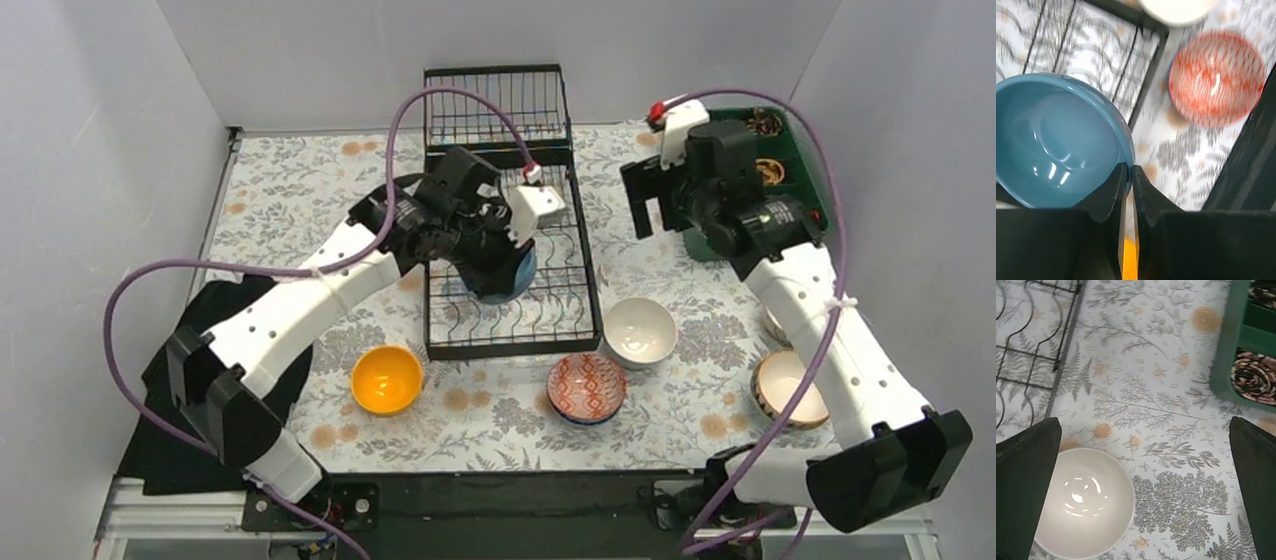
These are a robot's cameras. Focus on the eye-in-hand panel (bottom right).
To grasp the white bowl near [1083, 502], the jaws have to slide left.
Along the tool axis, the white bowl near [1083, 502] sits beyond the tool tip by 52mm.
